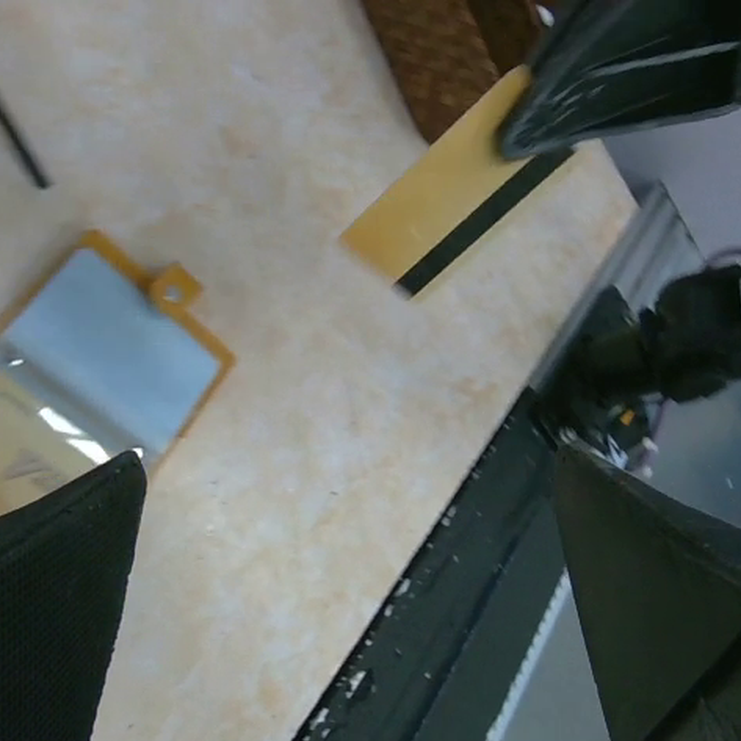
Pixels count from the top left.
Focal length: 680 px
(1) How much approach distance remains between the fingertips and the wicker basket seen at column 455, row 43, in centimetres? Number only.
Solution: 42.5
(2) right of the claw: the wicker basket seen at column 455, row 43?
Solution: Yes
